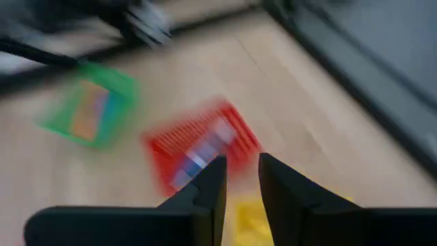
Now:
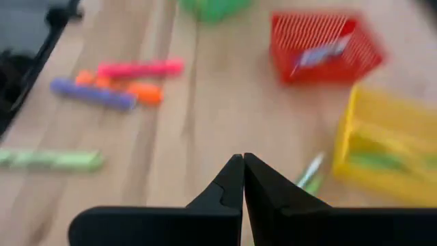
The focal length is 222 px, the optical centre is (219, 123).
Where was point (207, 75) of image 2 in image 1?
hidden
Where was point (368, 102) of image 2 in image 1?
[253, 210]
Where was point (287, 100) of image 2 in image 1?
hidden
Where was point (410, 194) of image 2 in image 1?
out of view
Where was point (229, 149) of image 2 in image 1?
out of view
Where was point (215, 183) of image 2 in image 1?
on the gripper
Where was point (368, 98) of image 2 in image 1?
[250, 208]
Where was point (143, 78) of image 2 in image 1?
out of view
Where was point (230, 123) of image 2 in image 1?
out of view
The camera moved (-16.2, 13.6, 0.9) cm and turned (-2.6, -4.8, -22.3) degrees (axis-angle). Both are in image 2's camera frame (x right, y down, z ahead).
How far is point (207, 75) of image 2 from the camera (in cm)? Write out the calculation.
In image 1: hidden, so can't triangulate
Estimated depth ≈ 33.9 cm
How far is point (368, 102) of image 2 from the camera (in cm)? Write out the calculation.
In image 1: (253, 210)
Lens distortion: small
Corrected for the turn = (253, 210) rotated by (2.6, 4.8, 22.3) degrees = (237, 209)
Shift in x = 237 − 368 = -131 px
Pixels from centre = 237 − 219 = 18 px
Depth = (focal length × move right − pixels from centre × move ahead) ÷ shift = (222 × (-16.2) − 18 × 0.9) ÷ (-131) = (-3596.4 − 16.2) ÷ (-131) = -3612.6 ÷ (-131) = 27.6 cm
